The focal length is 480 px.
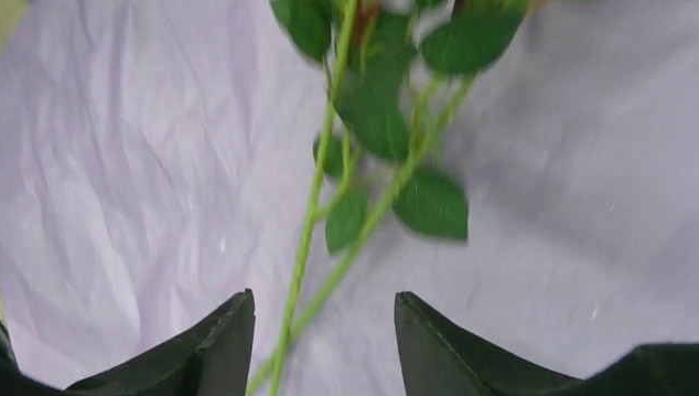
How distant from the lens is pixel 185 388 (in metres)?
0.073

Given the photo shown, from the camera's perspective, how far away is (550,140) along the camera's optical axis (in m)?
0.203

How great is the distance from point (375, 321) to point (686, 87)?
0.554 feet

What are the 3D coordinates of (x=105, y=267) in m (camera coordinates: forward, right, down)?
(0.349, -0.182, 0.052)

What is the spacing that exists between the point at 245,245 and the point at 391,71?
0.141 m

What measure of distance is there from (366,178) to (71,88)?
0.255 meters

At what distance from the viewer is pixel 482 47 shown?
6.51 inches

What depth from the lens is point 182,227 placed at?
0.309m

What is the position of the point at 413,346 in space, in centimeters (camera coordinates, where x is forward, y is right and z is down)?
(11.3, 1.5, 3.5)

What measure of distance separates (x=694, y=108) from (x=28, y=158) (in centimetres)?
44.5

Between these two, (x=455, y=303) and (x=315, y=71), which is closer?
(x=455, y=303)

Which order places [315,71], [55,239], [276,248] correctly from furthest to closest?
[55,239], [276,248], [315,71]

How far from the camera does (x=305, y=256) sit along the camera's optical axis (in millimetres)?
260

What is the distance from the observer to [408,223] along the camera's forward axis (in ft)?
0.742

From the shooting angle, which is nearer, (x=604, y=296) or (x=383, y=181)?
(x=604, y=296)

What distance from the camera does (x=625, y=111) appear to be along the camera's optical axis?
0.190 meters

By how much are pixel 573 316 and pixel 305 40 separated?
0.541 ft

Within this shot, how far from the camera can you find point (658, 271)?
0.190m

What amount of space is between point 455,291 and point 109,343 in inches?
10.61

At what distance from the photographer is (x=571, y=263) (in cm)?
20.4

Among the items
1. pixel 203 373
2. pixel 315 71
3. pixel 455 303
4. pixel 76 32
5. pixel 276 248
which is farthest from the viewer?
pixel 76 32

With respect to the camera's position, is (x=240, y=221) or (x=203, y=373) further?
(x=240, y=221)

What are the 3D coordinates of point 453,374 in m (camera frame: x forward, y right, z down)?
(0.080, 0.017, 0.029)
